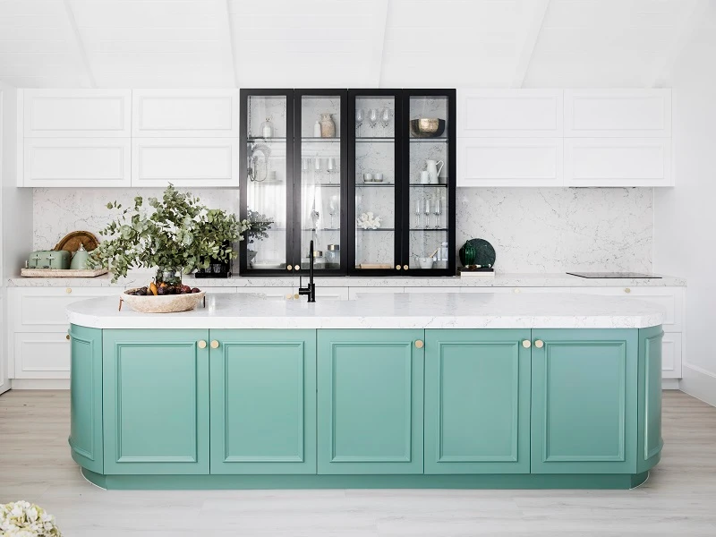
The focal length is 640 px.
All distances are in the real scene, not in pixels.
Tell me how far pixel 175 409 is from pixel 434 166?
2.88 m

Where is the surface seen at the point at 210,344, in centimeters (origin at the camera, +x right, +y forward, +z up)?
(-66, 285, -34)

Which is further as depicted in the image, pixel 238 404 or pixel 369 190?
pixel 369 190

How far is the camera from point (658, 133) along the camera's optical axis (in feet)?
16.4

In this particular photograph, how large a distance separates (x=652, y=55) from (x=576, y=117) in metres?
0.71

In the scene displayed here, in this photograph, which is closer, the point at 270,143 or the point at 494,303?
the point at 494,303

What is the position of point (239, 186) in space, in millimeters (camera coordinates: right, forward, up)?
(-919, 4949, 635)

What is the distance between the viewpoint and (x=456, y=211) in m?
5.18

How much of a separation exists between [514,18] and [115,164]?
10.4 ft

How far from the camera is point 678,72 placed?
488 cm

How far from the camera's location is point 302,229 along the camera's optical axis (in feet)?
16.1

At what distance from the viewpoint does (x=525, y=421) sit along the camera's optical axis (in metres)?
2.89

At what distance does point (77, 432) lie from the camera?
3016mm

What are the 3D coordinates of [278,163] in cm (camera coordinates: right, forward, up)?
(-61, 492, 81)

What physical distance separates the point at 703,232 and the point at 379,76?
2.65 metres

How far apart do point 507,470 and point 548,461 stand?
0.63 feet

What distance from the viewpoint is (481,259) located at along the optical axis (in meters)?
5.39

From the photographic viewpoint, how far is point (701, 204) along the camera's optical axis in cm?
466

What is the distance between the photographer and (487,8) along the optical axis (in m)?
4.53

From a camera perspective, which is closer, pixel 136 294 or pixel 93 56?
pixel 136 294

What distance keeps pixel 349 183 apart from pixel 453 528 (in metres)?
2.92
